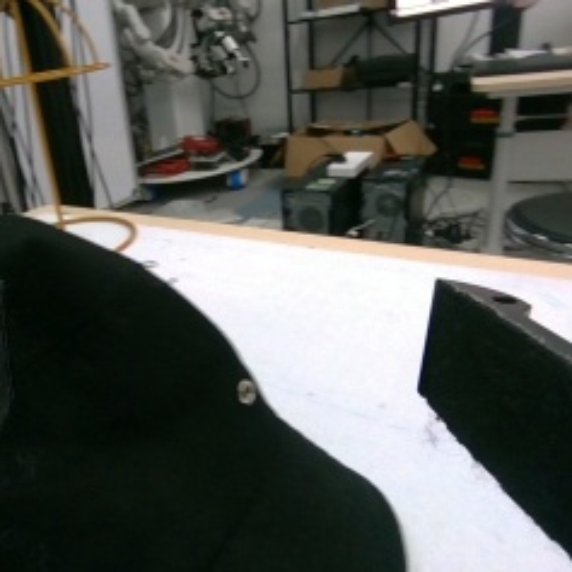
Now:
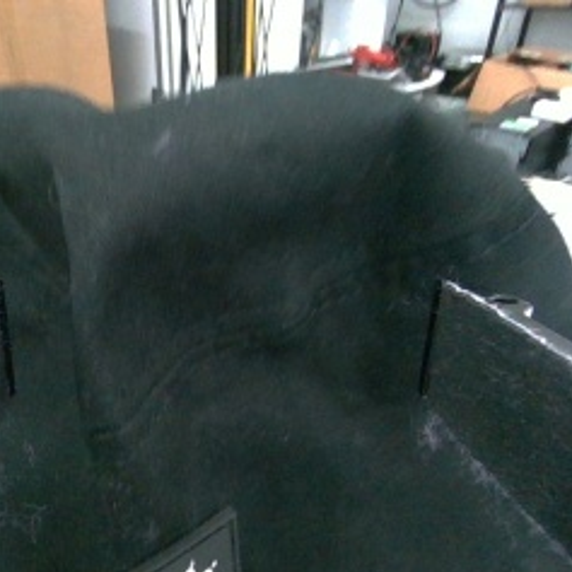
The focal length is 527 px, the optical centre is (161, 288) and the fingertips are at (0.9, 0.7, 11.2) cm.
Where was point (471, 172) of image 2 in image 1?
[89, 270]
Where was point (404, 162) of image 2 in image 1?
[40, 274]
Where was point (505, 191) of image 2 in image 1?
[118, 278]
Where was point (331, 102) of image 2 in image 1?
out of view
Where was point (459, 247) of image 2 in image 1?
[101, 320]
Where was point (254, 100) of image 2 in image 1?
out of view
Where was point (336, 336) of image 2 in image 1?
[47, 403]
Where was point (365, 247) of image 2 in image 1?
[46, 335]
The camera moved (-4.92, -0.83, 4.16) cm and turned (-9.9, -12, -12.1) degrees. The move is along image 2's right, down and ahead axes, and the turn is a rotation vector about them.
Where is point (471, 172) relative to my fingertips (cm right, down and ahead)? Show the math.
In image 1: (89, 270)
Lens distortion: small
Corrected for the turn = (89, 270) rotated by (9.9, 12, 12.1) degrees = (214, 175)
Shift in x = 214 - 471 = -257 px
Pixels from centre = 214 - 161 = 53 px
Depth = (focal length * move right - pixels from centre * move ahead) / shift = (527 * (-4.92) - 53 * 4.16) / (-257) = (-2592.84 - 220.48) / (-257) = -2813.32 / (-257) = 10.9 cm
Right of the camera = (x - centre x) * depth / focal length = (471 - 161) * 10.9 / 527 = 6.4 cm
Down from the camera = (y - centre y) * depth / focal length = (172 - 288) * 10.9 / 527 = -2.4 cm
Offset = (right, down, depth) - fingertips = (6.4, -2.4, 10.9) - (0.9, 0.7, 11.2) = (5.5, -3.1, -0.3) cm
Between the fingers? no
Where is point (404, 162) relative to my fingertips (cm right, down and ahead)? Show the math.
In image 1: (40, 274)
Lens distortion: small
Corrected for the turn = (40, 274) rotated by (9.9, 12, 12.1) degrees = (166, 170)
Shift in x = 166 - 404 = -238 px
Pixels from centre = 166 - 161 = 5 px
Depth = (focal length * move right - pixels from centre * move ahead) / shift = (527 * (-4.92) - 5 * 4.16) / (-238) = (-2592.84 - 20.8) / (-238) = -2613.64 / (-238) = 11.0 cm
Right of the camera = (x - centre x) * depth / focal length = (404 - 161) * 11.0 / 527 = 5.1 cm
Down from the camera = (y - centre y) * depth / focal length = (162 - 288) * 11.0 / 527 = -2.6 cm
Offset = (right, down, depth) - fingertips = (5.1, -2.6, 11.0) - (0.9, 0.7, 11.2) = (4.2, -3.3, -0.2) cm
Between the fingers? no
